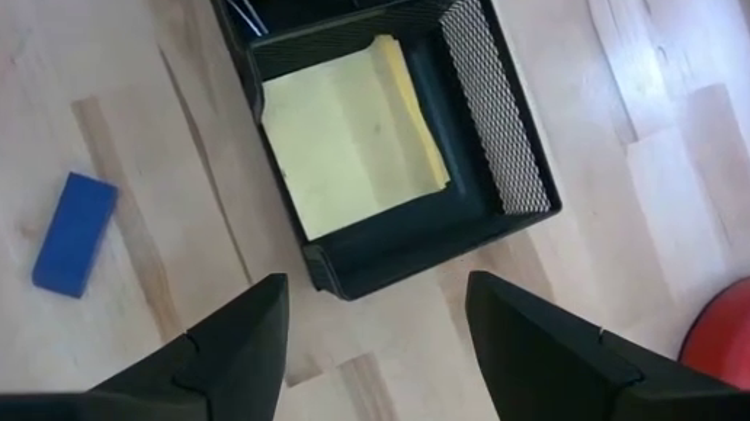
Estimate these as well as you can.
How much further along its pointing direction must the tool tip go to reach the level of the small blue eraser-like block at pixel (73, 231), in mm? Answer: 85
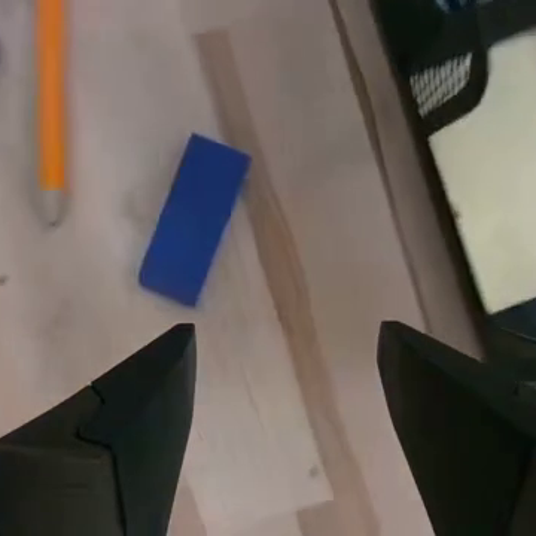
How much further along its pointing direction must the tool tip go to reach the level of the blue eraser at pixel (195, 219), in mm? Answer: 45
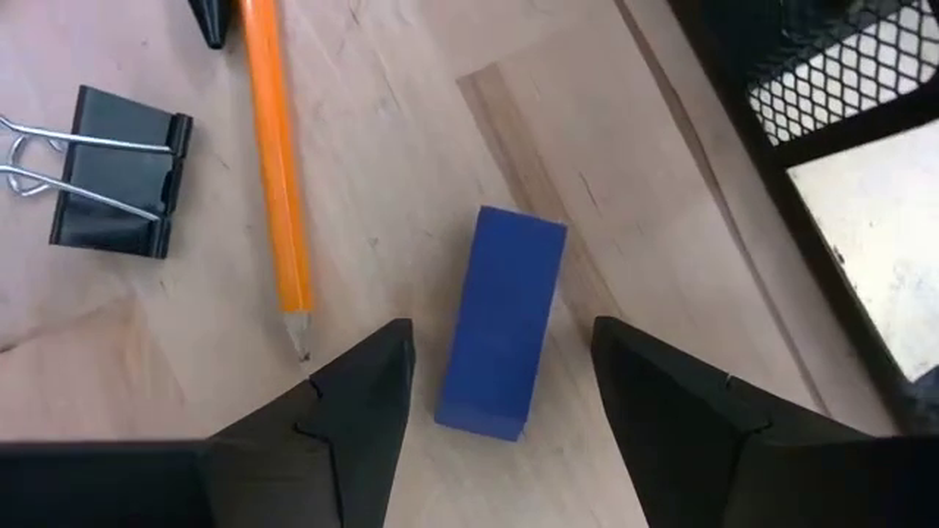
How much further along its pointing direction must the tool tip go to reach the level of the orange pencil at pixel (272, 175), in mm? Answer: 6
